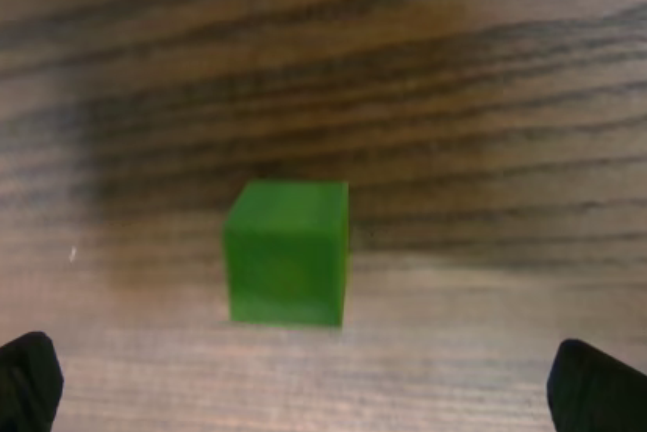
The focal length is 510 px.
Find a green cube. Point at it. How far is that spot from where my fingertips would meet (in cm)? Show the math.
Where the fingertips would meet: at (302, 364), depth: about 9.9 cm
Green cube: at (288, 219), depth: about 11.2 cm
Ahead = object depth - fingertip depth = 11.2 - 9.9 = 1.3 cm
Right of the fingertips: about -0.3 cm
Down from the fingertips: about -2.8 cm
Total distance = sqrt(ahead^2 + right^2 + down^2) = sqrt(1.3^2 + (-0.3)^2 + (-2.8)^2) = 3.1 cm
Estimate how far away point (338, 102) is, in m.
0.122
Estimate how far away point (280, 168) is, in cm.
13.1
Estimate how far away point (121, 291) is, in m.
0.152
